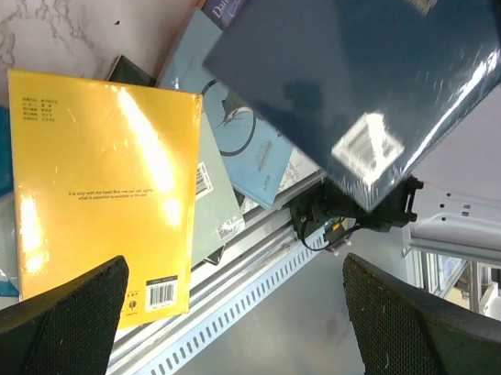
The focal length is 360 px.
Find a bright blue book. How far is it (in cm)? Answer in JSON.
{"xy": [254, 150], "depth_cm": 45.9}
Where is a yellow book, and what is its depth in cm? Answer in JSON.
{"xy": [105, 152], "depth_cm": 28.3}
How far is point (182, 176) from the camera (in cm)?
32.7
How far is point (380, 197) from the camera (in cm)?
24.2
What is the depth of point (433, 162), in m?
0.778
